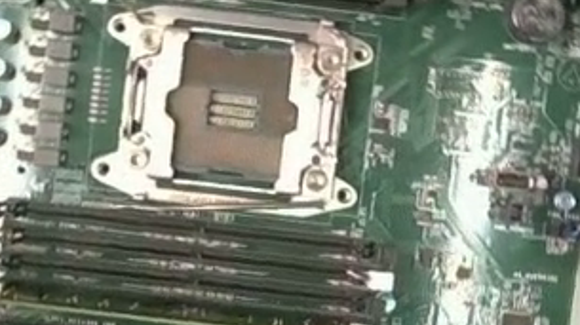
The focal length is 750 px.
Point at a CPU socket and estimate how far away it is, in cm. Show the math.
Position in the image: (231, 116)
Endpoints: (123, 99), (339, 122)
Span in the image = √((339 - 123)² + (122 - 99)²) = 217 px
Real span ≈ 8.3 cm
Depth = focal length × real span / span in the image = 750 × 8.3 / 217 = 28.7 cm
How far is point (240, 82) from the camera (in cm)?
29.1
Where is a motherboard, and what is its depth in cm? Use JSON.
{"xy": [177, 152], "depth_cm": 29.1}
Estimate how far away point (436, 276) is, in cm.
29.5
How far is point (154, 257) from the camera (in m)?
0.293
